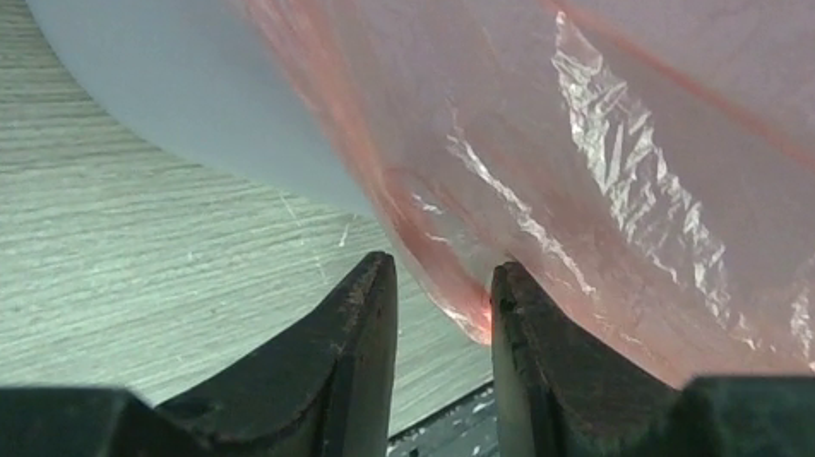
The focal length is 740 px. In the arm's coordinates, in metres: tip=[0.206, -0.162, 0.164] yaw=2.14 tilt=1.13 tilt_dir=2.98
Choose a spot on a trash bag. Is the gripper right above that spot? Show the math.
Trash bag: pixel (718, 29)
Spot straight below the gripper: (441, 269)
Offset right in the picture ≈ -0.009 m, ignoring height (the point only appears right of the landing spot because of the viewpoint)
Offset up in the picture ≈ 0.045 m
Picture right, in the arm's axes = (cos(yaw), sin(yaw)) = (cos(2.14), sin(2.14)) = (-0.539, 0.842)
Picture up, in the arm's axes = (-sin(yaw), cos(yaw)) = (-0.842, -0.539)
Move = offset right * picture right + offset up * picture up = -0.009 * (-0.539, 0.842) + 0.045 * (-0.842, -0.539) = (-0.033, -0.032) m
Goal = tip + move = (0.206, -0.162) + (-0.033, -0.032) = (0.173, -0.194) m
Distance to move = sqrt((-0.033)^2 + (-0.032)^2) = 0.046 m
Lined up (within 0.02 m)? 0.046 >= 0.02, so no
